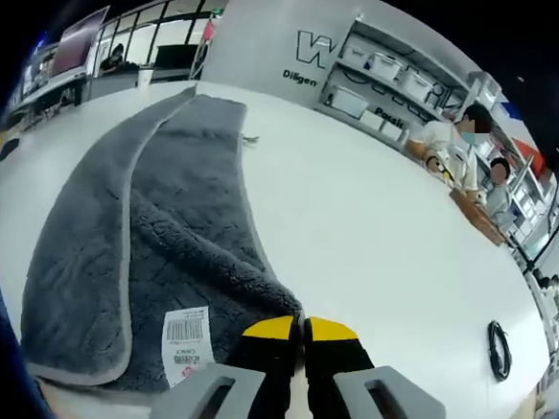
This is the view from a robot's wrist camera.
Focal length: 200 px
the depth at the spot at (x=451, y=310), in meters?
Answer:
0.169 m
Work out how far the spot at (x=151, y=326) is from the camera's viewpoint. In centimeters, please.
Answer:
9.3 cm
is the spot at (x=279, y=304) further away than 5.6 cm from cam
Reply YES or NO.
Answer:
YES
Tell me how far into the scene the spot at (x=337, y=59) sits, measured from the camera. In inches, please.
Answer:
61.5 in
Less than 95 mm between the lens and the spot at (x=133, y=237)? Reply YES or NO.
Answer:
NO
